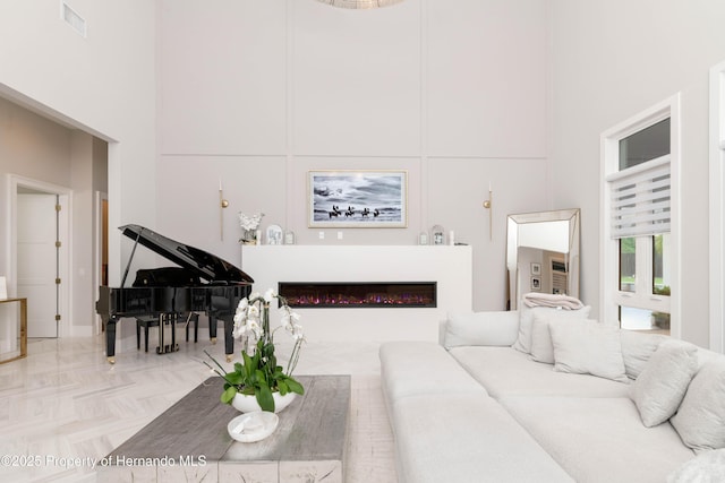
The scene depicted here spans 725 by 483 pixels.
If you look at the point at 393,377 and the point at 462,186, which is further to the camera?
the point at 462,186

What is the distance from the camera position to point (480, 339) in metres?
3.48

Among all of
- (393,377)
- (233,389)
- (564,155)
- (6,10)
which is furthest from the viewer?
(564,155)

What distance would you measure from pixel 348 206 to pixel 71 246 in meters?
4.10

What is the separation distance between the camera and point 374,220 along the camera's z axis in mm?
5867

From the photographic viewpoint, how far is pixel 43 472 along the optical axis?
221 cm

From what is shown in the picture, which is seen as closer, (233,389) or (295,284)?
(233,389)

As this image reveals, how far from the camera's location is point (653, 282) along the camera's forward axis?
12.8 ft

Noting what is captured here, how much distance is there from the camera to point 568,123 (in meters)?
5.41

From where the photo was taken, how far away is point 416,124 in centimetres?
591

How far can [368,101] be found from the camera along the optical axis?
589 centimetres

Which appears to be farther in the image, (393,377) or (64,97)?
(64,97)

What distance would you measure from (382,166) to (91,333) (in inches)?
194

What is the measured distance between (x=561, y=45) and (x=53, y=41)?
6.12 meters

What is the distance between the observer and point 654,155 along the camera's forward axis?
12.7 feet

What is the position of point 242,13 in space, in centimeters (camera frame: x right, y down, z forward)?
(-175, -335, 580)

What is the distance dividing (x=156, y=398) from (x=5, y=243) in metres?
3.31

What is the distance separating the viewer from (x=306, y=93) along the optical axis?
5863mm

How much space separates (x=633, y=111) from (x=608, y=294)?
6.59 ft

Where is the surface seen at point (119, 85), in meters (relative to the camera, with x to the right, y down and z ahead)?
(-3.04, -1.96, 4.97)

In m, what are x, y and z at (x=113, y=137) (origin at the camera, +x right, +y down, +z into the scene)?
(-3.04, -1.28, 4.86)

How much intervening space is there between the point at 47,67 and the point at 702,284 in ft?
20.0

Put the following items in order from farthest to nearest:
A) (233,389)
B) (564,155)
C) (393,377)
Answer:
(564,155)
(393,377)
(233,389)
